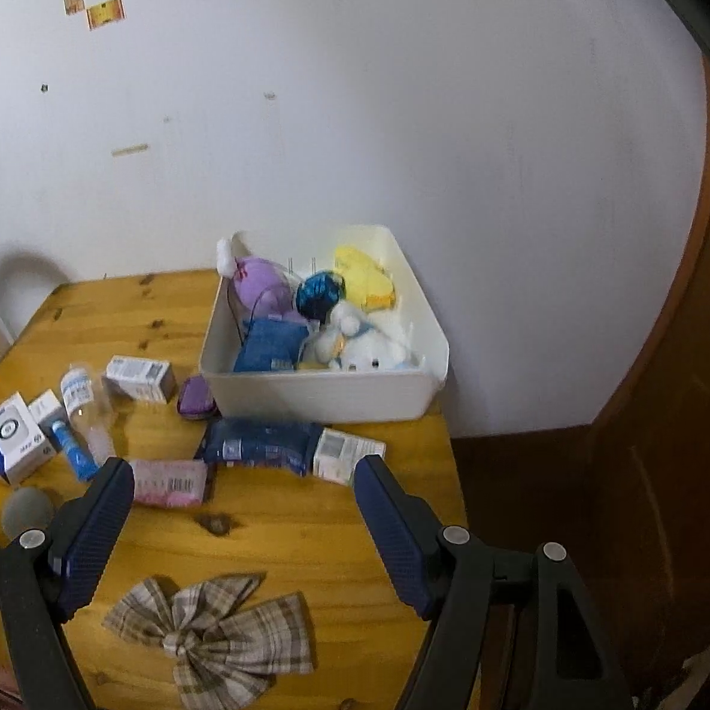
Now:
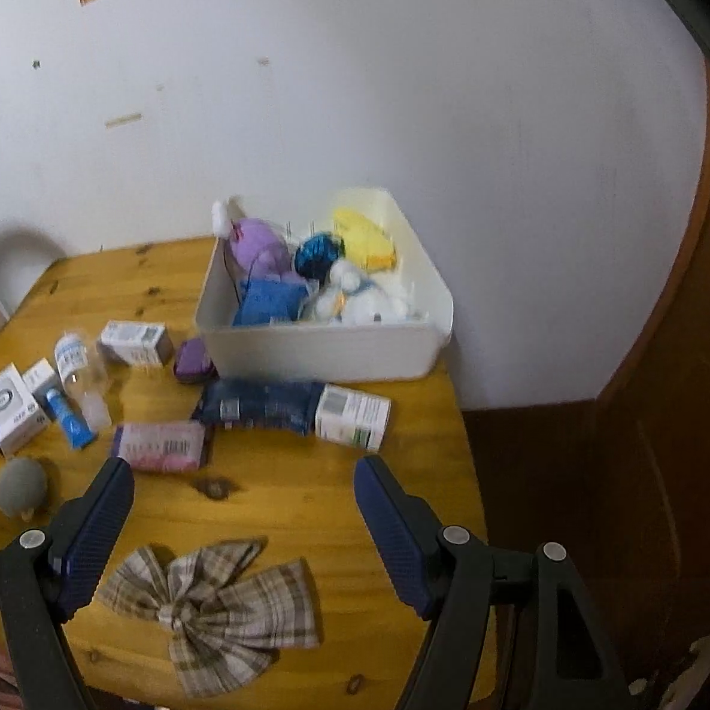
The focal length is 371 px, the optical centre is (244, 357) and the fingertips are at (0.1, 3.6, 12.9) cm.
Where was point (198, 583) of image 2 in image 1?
[201, 613]
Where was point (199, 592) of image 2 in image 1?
[201, 622]
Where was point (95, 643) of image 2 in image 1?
[101, 667]
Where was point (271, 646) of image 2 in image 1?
[269, 672]
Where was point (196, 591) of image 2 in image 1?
[198, 621]
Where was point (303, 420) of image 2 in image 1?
[302, 461]
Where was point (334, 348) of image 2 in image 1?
[333, 393]
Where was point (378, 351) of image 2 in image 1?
[375, 396]
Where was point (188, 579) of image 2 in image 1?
[191, 610]
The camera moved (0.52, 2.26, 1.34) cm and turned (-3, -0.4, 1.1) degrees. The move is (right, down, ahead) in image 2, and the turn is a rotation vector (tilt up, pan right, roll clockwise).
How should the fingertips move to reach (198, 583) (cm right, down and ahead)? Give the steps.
Same point in image 1: (201, 613)
Lens distortion: too large to triangulate
Depth ≈ 23.9 cm
Right of the camera ≈ -3.5 cm
Down from the camera ≈ 16.9 cm
Offset = (right, down, depth) - fingertips = (-3.5, 16.9, 23.9) - (0.1, 3.6, 12.9) = (-3.6, 13.3, 11.0) cm
Would closing now pinch that exact spot? no
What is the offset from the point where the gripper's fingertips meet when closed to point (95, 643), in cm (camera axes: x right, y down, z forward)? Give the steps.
Same point in image 1: (101, 667)
Lens distortion: too large to triangulate
Depth ≈ 21.6 cm
Right of the camera ≈ -12.2 cm
Down from the camera ≈ 23.3 cm
Offset = (right, down, depth) - fingertips = (-12.2, 23.3, 21.6) - (0.1, 3.6, 12.9) = (-12.3, 19.7, 8.7) cm
Would closing now pinch that exact spot? no
